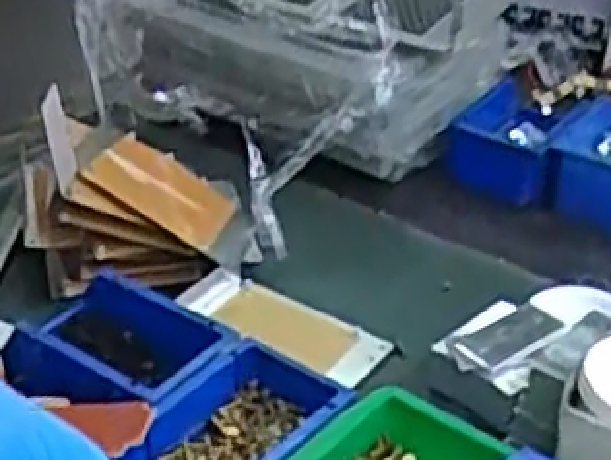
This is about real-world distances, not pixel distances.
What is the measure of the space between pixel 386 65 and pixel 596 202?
0.237 m

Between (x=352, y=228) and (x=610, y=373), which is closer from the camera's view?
(x=610, y=373)

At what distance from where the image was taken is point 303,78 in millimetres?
1133

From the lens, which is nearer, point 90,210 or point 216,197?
point 90,210

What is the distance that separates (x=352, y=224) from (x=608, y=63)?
0.415 meters

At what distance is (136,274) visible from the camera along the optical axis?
3.258 ft

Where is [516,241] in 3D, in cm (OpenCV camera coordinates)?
(19.9, 1.1, 114.0)

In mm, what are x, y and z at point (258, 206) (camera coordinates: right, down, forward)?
(-40, -20, 1038)

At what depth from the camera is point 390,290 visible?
1046 millimetres

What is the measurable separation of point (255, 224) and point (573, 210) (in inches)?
12.26

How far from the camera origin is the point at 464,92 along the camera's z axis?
1.236 m

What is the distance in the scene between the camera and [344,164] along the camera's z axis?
1.127 m

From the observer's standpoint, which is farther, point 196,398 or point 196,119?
point 196,119

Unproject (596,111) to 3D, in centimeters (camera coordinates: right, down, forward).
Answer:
(28.7, -11.6, 120.3)

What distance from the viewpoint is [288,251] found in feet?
3.480

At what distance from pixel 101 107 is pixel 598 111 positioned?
486 mm

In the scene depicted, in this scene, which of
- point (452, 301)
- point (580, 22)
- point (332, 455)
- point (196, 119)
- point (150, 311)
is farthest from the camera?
point (580, 22)

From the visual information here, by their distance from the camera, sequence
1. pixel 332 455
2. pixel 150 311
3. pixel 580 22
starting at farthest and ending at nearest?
pixel 580 22
pixel 150 311
pixel 332 455

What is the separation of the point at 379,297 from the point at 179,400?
274 mm

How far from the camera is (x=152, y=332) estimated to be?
0.906 metres

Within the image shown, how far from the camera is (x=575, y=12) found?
1.361m

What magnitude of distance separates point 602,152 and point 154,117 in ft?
1.420

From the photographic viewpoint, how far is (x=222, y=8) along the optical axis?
1.123m
